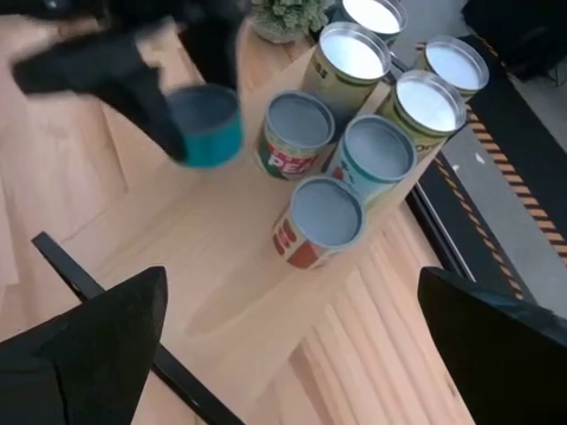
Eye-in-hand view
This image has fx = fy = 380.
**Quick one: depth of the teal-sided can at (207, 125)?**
0.26 m

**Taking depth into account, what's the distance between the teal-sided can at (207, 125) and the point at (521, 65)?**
2.52 m

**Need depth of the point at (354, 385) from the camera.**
0.46 m

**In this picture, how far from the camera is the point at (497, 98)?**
2.16 m

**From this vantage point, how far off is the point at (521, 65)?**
2.22 m

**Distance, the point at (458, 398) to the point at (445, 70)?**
0.40 m

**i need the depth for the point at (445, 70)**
0.36 m

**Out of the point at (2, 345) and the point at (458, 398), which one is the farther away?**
the point at (458, 398)

